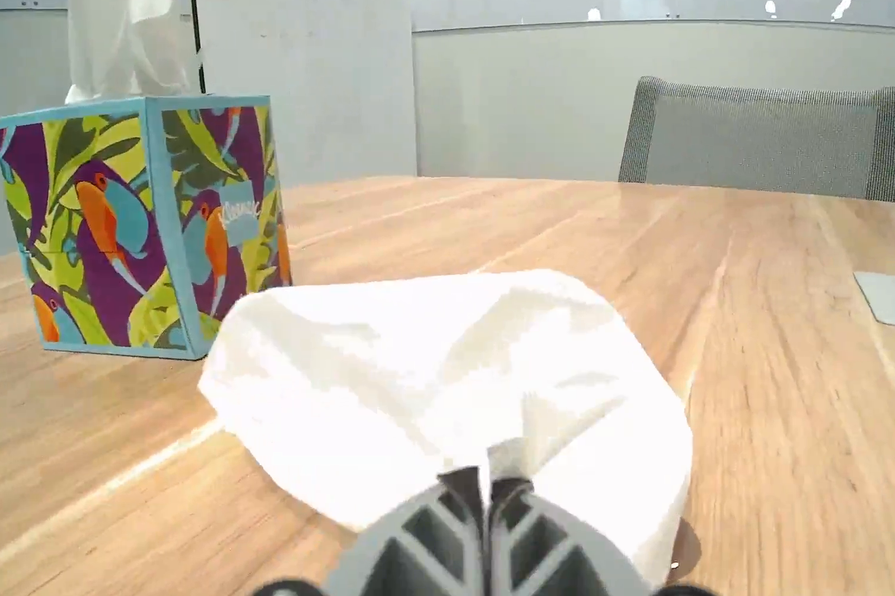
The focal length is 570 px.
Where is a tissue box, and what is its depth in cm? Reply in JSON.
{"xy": [145, 213], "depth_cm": 26.1}
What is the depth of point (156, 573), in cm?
15.3
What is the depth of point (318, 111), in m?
2.279
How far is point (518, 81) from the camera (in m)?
2.746
